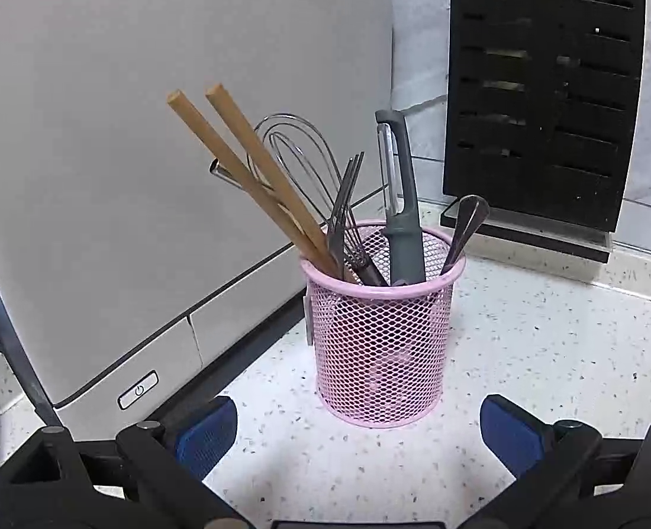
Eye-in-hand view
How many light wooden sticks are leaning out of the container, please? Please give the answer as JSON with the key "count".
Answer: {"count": 2}
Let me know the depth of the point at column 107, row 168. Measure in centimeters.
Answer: 17.9
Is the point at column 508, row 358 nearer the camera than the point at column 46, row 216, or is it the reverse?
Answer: point at column 46, row 216
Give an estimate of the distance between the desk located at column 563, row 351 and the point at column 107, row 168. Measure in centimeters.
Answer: 31.8
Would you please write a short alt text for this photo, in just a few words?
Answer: Kitchen utensils in a pink mesh cup
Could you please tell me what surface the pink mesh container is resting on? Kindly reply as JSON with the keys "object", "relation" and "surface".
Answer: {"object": "pink mesh container", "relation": "on", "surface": "white speckled countertop"}
